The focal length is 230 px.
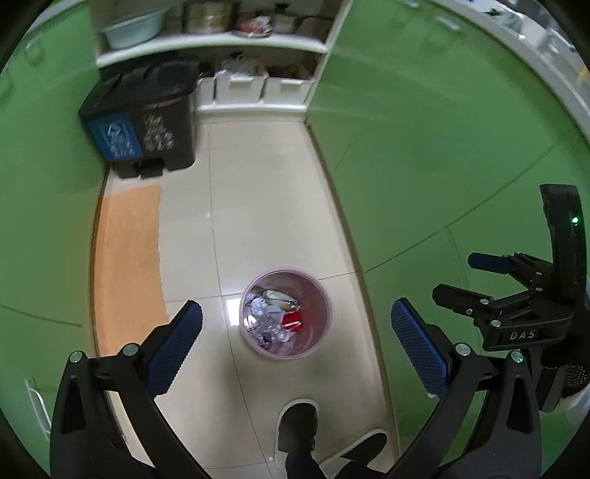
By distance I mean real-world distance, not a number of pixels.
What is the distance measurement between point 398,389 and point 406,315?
0.71 metres

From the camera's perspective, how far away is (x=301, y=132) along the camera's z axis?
1.00 m

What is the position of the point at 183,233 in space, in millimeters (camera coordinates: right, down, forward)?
(-369, -18, 694)

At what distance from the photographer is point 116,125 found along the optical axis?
470 mm

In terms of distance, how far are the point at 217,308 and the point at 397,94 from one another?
2.556 feet

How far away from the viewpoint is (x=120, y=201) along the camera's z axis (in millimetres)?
667

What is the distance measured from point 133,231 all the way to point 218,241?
32.0cm

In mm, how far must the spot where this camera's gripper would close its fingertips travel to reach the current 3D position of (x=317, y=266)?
640

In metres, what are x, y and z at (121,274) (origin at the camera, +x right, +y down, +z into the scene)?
(-0.572, 0.118, 0.582)

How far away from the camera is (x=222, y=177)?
31.84 inches

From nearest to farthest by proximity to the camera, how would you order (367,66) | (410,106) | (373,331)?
(410,106), (367,66), (373,331)

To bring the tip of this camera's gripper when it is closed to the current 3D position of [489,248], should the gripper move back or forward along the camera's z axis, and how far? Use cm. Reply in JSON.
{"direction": "forward", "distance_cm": 16.8}

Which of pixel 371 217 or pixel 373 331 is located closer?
pixel 371 217

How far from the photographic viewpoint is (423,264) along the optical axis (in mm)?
474

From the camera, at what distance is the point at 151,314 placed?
569 mm

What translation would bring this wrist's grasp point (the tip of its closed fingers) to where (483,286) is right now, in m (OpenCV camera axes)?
(0.361, 0.057, 0.181)

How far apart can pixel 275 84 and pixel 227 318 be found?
935mm

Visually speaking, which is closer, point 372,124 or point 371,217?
point 372,124

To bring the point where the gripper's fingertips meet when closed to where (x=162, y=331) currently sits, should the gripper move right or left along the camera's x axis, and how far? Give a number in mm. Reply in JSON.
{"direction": "left", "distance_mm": 55}

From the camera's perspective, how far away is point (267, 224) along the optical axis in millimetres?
778

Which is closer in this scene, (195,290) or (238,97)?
(195,290)

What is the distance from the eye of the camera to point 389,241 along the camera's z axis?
58.7 centimetres

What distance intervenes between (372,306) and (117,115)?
1007 mm

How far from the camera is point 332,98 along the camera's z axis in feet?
2.43

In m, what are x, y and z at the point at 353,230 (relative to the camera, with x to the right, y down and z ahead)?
(0.203, -0.026, 0.763)

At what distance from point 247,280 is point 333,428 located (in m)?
0.59

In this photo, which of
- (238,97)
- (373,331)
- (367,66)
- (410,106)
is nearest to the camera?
(410,106)
